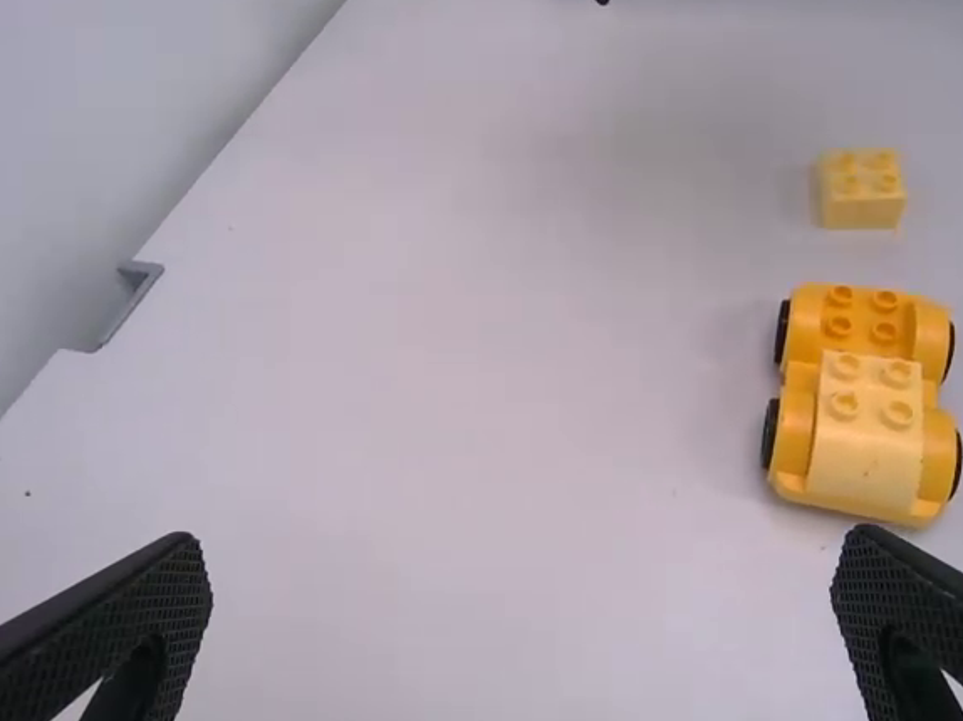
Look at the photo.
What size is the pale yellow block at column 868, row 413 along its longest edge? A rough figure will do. Around 5 centimetres long.
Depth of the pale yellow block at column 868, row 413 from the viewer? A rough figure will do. Roughly 21 centimetres.
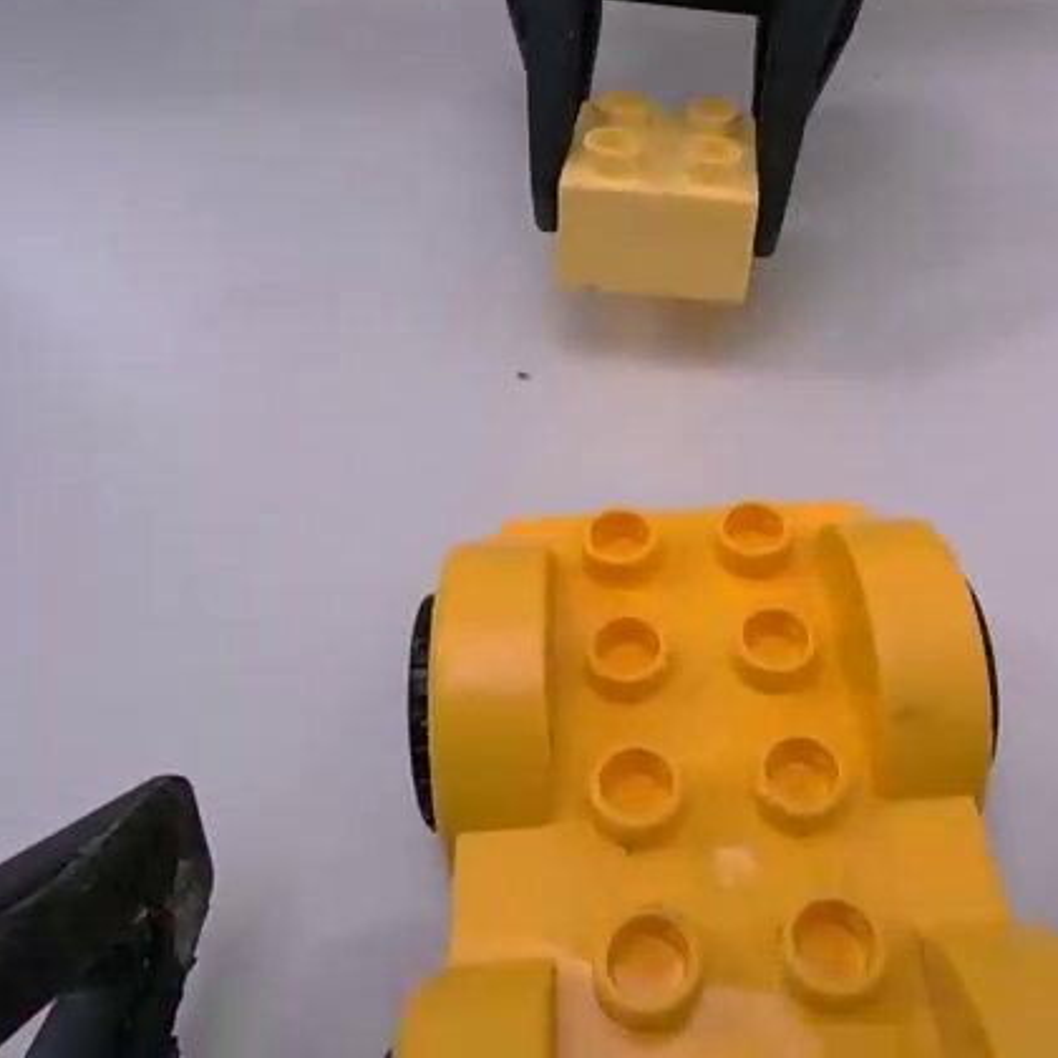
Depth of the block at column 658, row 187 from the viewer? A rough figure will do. Roughly 16 centimetres.
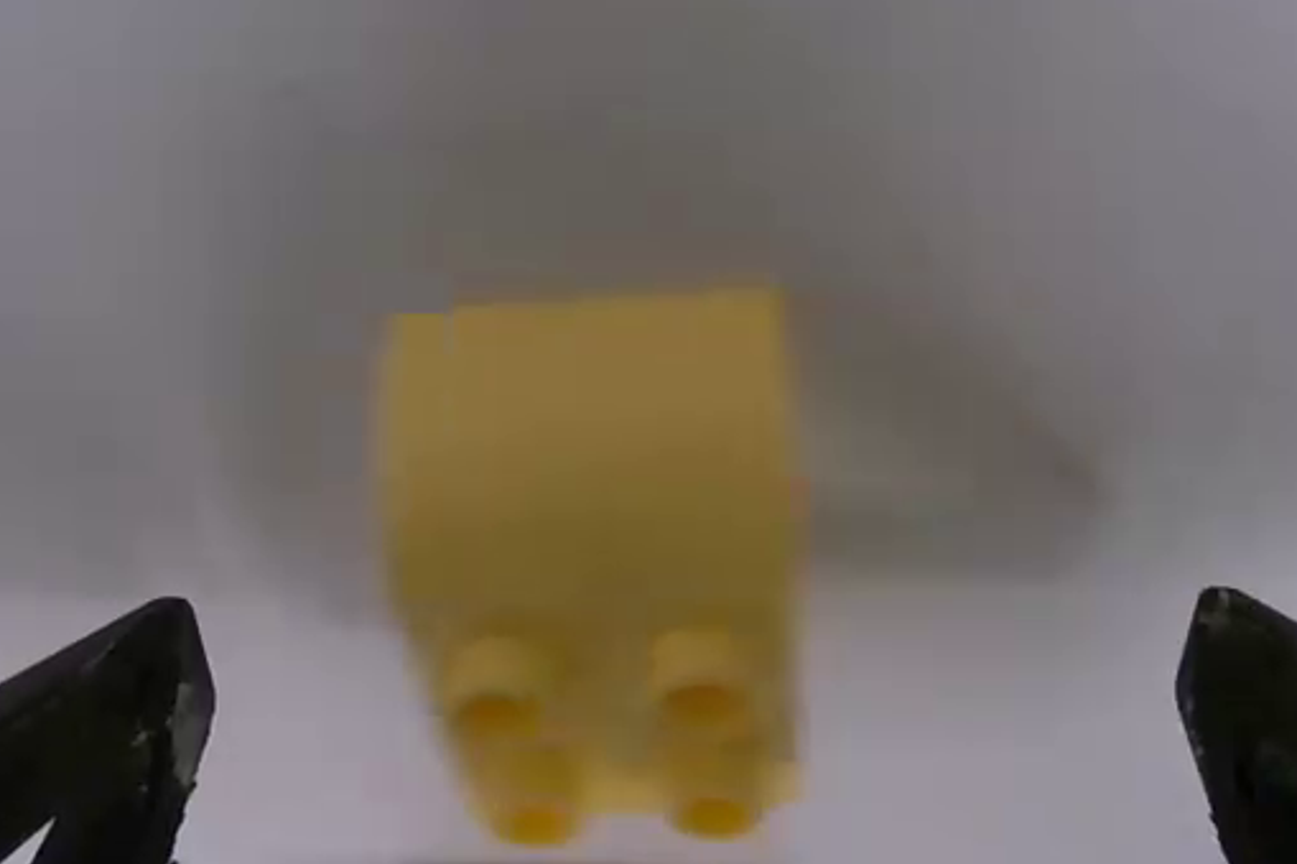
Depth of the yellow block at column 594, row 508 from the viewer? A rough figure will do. Roughly 8 centimetres.
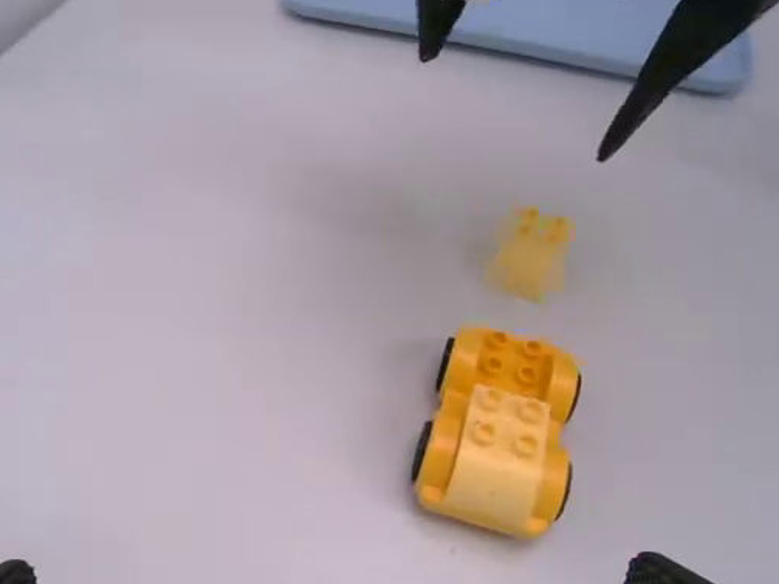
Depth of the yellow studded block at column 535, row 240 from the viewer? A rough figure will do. Roughly 33 centimetres.
